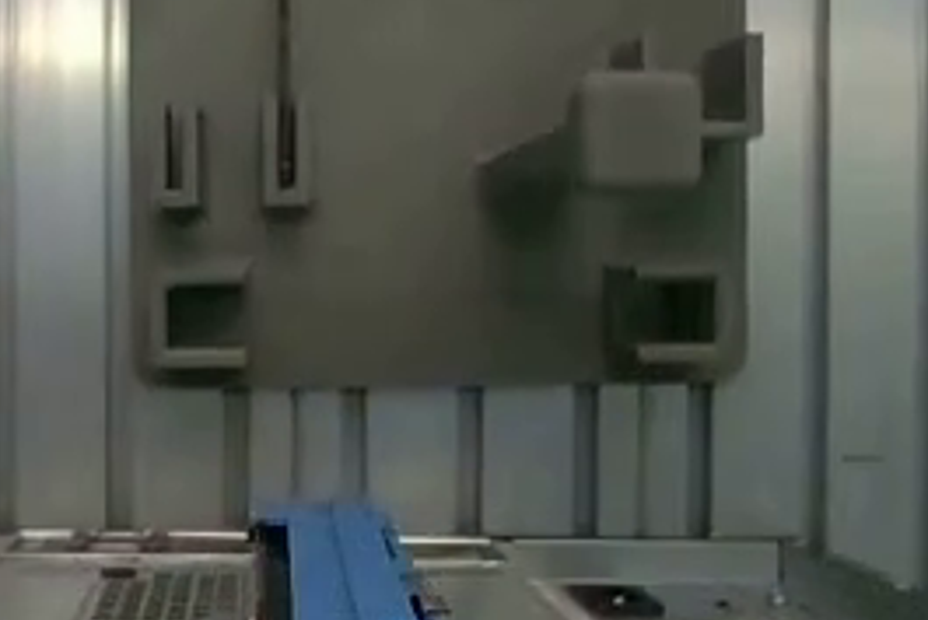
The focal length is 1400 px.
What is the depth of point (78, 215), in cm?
47.4
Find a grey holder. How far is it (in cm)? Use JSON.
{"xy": [449, 64], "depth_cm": 46.7}
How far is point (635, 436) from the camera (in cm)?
47.8
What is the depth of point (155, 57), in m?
0.467
